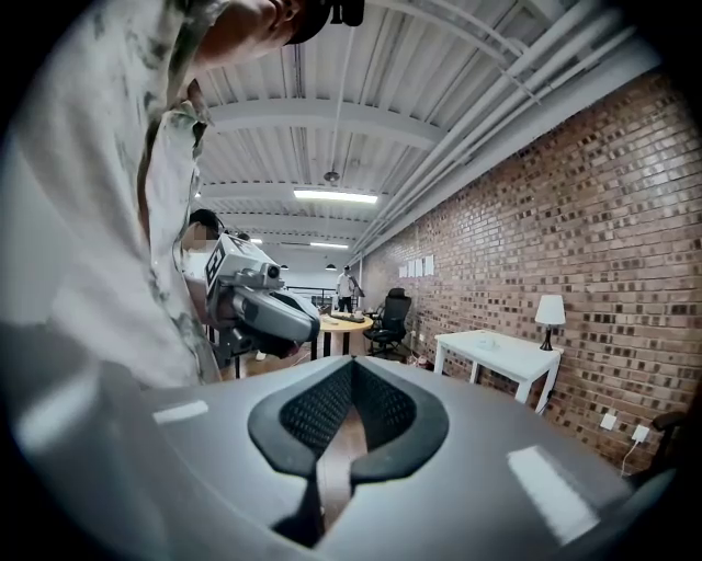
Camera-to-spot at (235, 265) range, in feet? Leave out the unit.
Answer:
0.5
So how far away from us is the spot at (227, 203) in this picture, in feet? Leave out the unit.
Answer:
10.7
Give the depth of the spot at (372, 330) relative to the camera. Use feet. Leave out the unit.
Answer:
8.0
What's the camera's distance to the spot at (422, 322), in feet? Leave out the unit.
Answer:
7.8
